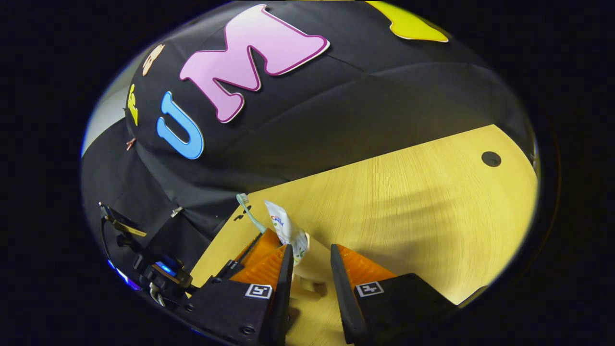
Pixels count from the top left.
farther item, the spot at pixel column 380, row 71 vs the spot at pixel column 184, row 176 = The spot at pixel column 184, row 176.
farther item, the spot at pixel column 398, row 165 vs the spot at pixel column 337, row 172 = The spot at pixel column 337, row 172.
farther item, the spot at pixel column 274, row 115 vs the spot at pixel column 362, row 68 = The spot at pixel column 274, row 115.
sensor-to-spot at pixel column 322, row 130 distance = 35.1 cm.
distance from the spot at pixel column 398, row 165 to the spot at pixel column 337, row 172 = 17.6 cm.
